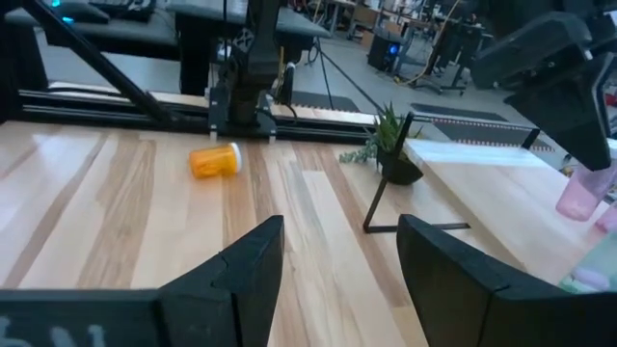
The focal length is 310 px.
1. Which way should the pink bottle at [590, 183] slide to reach the farther side edge of the photo, left or right?
A) right
B) left
B
2. Is a leftward move in the image the correct choice for getting from the white cap at [234, 146] to the pink bottle at [590, 183]?
A) no
B) yes
A
3. With depth measured from the camera, does `depth(the white cap at [234, 146]) > depth(the pink bottle at [590, 183])` hold?
A) yes
B) no
A
4. If you guide a person sharing the camera's view toward the orange bottle at [213, 162] by clock directions, with 12 straight ahead, is it closer to 9 o'clock or 3 o'clock?
A) 9 o'clock
B) 3 o'clock
A
